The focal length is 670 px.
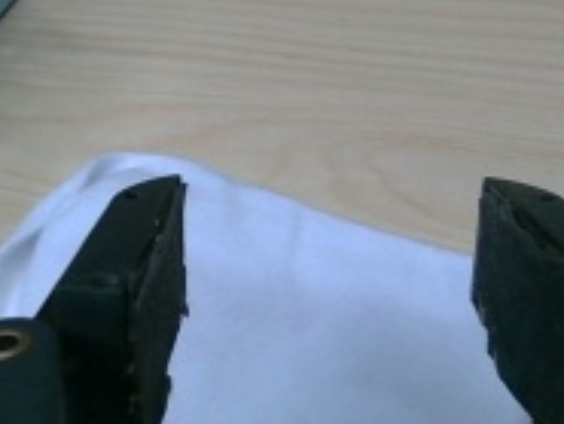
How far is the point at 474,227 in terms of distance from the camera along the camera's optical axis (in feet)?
0.61

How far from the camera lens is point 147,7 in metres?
0.26

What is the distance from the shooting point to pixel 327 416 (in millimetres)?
155

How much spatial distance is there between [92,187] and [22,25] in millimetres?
103

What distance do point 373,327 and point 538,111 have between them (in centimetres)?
9.4

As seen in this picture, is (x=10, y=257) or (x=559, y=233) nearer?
(x=559, y=233)

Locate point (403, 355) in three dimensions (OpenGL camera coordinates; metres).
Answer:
(0.029, -0.034, -0.161)

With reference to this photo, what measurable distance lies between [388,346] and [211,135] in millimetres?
92

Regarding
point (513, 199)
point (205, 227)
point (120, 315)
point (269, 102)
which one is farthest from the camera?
point (269, 102)

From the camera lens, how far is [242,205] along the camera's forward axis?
195mm

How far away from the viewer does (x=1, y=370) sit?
2.47 inches

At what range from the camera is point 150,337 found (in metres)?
0.08

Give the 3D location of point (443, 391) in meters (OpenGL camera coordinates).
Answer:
(0.037, -0.041, -0.154)

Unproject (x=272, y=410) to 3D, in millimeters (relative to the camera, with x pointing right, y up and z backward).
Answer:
(-2, -47, -158)

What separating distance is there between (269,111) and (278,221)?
47mm

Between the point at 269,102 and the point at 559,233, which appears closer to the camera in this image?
the point at 559,233

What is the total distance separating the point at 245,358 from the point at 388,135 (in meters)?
0.09

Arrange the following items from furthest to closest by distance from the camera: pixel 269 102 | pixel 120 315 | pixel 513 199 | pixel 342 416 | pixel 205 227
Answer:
pixel 269 102, pixel 205 227, pixel 342 416, pixel 513 199, pixel 120 315

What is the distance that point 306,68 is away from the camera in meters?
0.23

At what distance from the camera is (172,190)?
98mm

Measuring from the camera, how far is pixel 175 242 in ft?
0.30

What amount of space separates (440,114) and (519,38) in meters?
0.05
